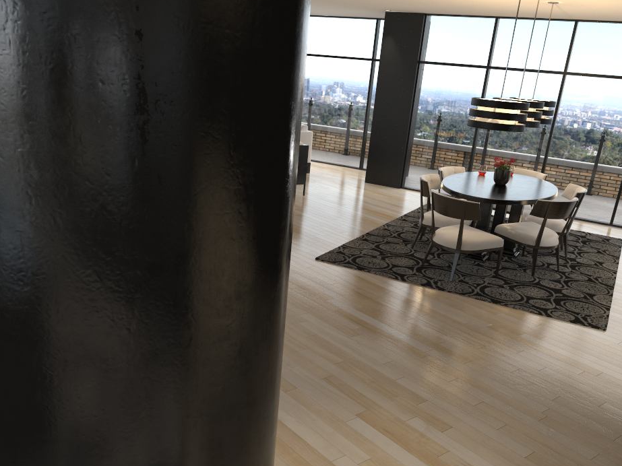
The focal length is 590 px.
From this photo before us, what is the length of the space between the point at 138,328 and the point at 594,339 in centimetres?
451

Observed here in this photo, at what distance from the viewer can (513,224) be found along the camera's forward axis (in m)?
6.39

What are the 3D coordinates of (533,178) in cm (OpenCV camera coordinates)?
(275, -67, 751)

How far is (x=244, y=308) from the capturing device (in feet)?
3.77

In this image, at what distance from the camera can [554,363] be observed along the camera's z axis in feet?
13.8

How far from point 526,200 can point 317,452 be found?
157 inches

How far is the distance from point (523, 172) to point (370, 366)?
196 inches

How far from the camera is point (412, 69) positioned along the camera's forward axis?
986cm

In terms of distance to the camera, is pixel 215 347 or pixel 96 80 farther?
pixel 215 347

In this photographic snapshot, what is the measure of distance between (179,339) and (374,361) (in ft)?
10.0

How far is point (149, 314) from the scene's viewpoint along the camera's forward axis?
1.06 meters

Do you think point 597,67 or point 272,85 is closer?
point 272,85

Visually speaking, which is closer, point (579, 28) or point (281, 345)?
point (281, 345)

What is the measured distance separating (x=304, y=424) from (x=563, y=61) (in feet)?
25.0

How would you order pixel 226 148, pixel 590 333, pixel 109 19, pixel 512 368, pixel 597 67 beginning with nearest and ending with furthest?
pixel 109 19 → pixel 226 148 → pixel 512 368 → pixel 590 333 → pixel 597 67

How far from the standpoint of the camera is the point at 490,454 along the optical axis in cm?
306

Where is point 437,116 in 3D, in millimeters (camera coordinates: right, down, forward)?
(2048, -1865, 9917)

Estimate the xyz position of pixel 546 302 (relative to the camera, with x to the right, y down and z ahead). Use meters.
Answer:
(2.13, 0.63, 5.39)

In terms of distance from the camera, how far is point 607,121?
8.74 meters

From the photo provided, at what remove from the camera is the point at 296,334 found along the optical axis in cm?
430

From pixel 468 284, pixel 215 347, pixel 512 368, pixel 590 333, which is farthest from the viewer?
pixel 468 284

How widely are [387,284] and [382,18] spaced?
23.6 ft

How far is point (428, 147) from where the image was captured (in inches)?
397
